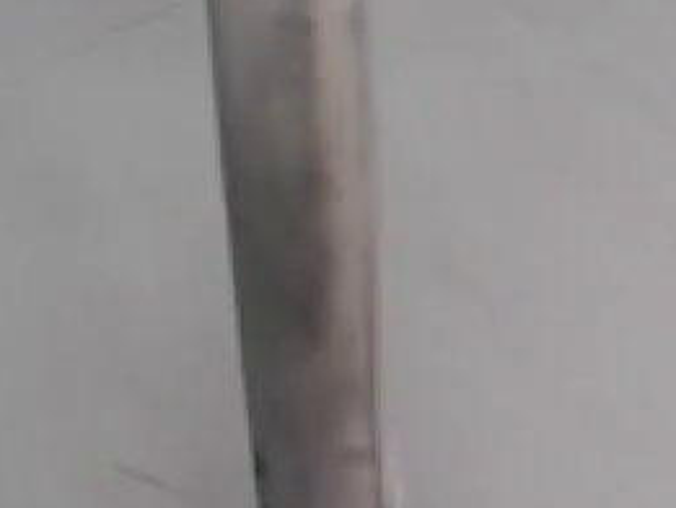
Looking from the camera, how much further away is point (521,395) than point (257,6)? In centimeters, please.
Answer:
37.3 cm
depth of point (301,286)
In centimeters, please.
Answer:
8.6 cm
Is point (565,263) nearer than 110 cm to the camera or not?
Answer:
Yep
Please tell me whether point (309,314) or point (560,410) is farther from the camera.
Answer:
Point (560,410)
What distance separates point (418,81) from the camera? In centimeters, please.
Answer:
62.9 cm
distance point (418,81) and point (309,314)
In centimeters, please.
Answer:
55.1 cm
